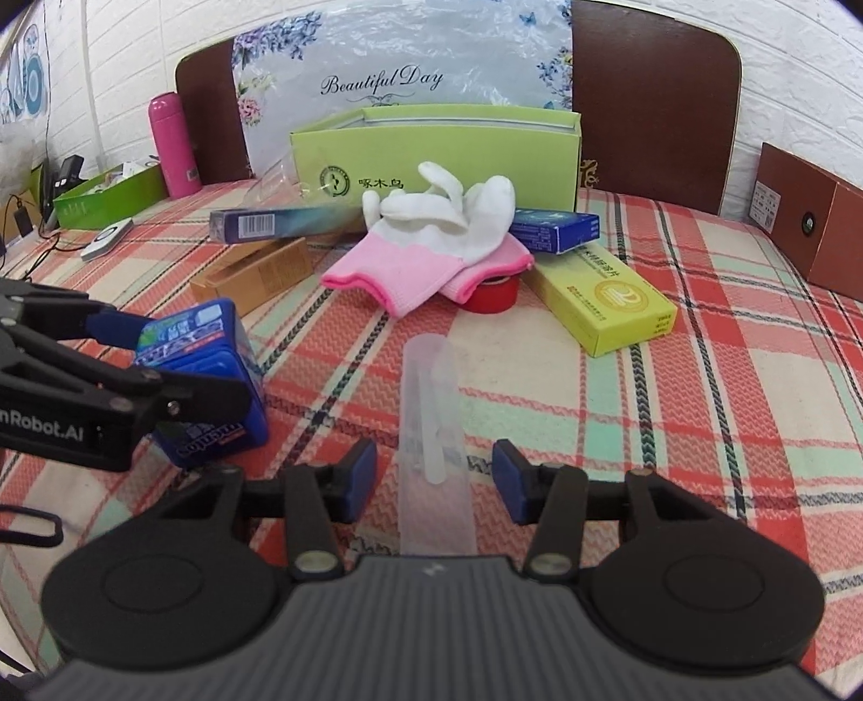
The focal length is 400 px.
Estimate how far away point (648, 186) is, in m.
0.41
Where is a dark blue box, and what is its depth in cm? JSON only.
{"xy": [556, 227], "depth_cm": 23.8}
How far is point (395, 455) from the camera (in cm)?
16.7
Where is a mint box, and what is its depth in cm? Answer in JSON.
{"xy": [207, 338], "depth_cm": 15.0}
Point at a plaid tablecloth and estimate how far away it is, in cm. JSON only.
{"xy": [648, 432], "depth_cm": 17.2}
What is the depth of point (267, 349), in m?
0.23
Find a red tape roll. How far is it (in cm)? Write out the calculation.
Position in the image: (494, 294)
Endpoints: (489, 279), (493, 313)
Apparent span = √((493 − 489)² + (313 − 279)²) = 34 px
Actual span ≈ 2.1 cm
Distance = focal length × actual span / apparent span = 400 × 2.1 / 34 = 24.7 cm
